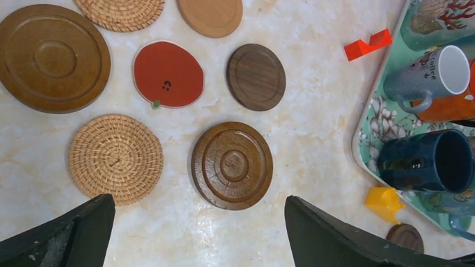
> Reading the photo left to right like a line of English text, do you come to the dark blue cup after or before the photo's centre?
After.
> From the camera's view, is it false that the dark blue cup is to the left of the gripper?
Yes.
